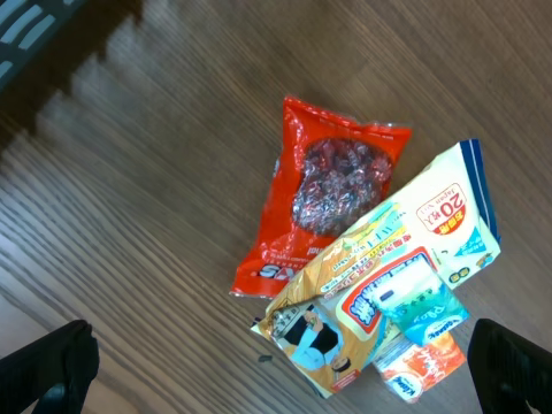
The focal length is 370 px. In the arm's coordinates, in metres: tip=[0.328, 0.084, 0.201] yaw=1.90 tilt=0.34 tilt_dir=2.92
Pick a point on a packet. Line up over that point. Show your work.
Packet: at (432, 225)
Spot straight below the gripper: (233, 206)
Offset right in the picture ≈ 0.147 m
Offset up in the picture ≈ -0.009 m
Picture right, in the arm's axes = (cos(yaw), sin(yaw)) = (cos(1.90), sin(1.90)) = (-0.323, 0.946)
Picture up, in the arm's axes = (-sin(yaw), cos(yaw)) = (-0.946, -0.323)
Move = offset right × picture right + offset up × picture up = 0.147 × (-0.323, 0.946) + (-0.009) × (-0.946, -0.323) = (-0.039, 0.142) m
Target = tip + move = (0.328, 0.084) + (-0.039, 0.142) = (0.289, 0.226) m
Distance to move = √((-0.039)² + 0.142²) = 0.147 m
Lined up before moving (within 0.02 m)? 0.147 ≥ 0.02, so no
